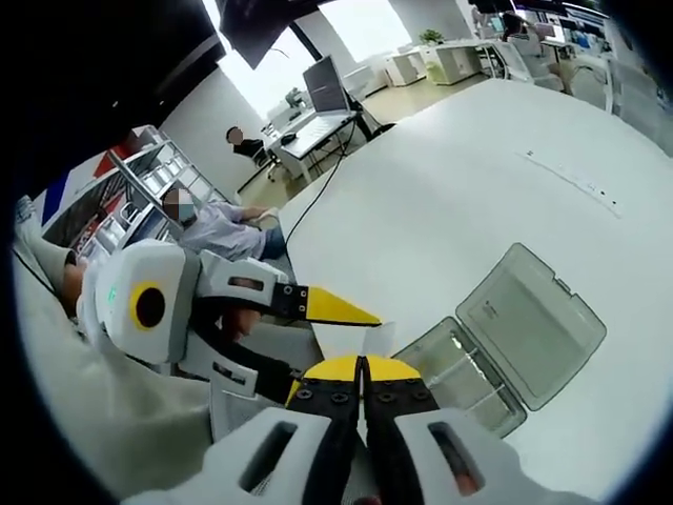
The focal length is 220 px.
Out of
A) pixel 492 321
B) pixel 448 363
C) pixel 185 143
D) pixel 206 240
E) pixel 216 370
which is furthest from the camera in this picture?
pixel 185 143

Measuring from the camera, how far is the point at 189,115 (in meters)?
2.694

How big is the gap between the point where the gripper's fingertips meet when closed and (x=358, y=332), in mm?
221

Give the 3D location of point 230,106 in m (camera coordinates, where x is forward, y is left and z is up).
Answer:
(2.967, 2.291, 2.776)

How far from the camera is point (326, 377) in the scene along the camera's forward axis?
7.9 cm

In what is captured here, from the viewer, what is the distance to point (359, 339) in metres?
0.331

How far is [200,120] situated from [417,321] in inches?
187.76

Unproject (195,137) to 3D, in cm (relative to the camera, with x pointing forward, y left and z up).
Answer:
(301.4, 307.3, 229.2)

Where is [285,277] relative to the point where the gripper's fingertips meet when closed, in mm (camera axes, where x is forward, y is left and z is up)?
(13, 56, 41)

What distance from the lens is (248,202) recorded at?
344.7cm

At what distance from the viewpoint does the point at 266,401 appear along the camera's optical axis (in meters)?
0.239

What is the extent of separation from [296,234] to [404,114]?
9.300ft

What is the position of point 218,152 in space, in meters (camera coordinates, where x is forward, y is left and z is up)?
(3.403, 2.652, 2.027)

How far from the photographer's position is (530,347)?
16.7cm

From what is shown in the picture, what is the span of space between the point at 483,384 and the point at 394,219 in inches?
13.41

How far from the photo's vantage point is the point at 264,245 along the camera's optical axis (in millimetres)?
1188

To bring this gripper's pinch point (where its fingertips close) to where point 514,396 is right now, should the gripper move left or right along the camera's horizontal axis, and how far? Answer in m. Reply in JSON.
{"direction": "right", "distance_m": 0.153}

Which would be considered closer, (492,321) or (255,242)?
(492,321)

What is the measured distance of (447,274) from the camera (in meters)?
0.320

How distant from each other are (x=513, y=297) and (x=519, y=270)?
0.103 feet

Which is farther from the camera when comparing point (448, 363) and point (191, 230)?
point (191, 230)

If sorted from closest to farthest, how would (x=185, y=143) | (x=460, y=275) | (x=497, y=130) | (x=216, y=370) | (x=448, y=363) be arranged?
(x=216, y=370) → (x=448, y=363) → (x=460, y=275) → (x=497, y=130) → (x=185, y=143)

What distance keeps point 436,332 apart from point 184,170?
3.360 meters

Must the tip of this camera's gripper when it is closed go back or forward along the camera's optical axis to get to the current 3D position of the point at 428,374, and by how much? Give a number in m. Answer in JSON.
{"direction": "forward", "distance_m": 0.121}

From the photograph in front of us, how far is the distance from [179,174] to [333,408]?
3.197m

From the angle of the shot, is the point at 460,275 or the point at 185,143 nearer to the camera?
the point at 460,275

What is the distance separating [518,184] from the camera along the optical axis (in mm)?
331
